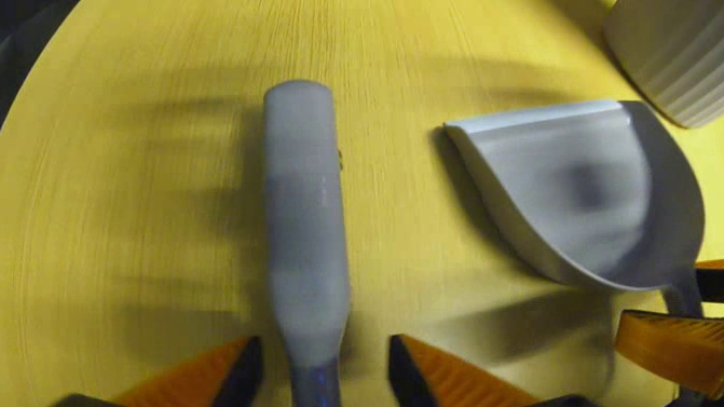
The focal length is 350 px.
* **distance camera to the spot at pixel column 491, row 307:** 7.8 inches.
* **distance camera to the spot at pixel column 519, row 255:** 8.1 inches.
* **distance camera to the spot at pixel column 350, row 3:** 10.2 inches.
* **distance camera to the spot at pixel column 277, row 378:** 6.8 inches.
